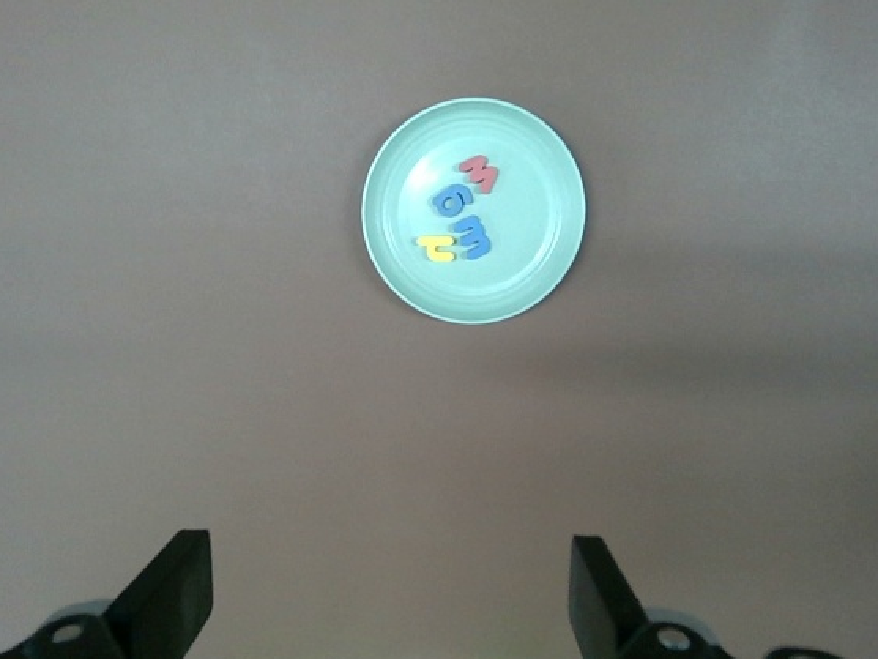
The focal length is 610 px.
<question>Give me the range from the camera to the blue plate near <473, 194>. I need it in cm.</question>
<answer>56.2 centimeters</answer>
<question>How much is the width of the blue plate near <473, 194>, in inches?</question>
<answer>7.8 inches</answer>
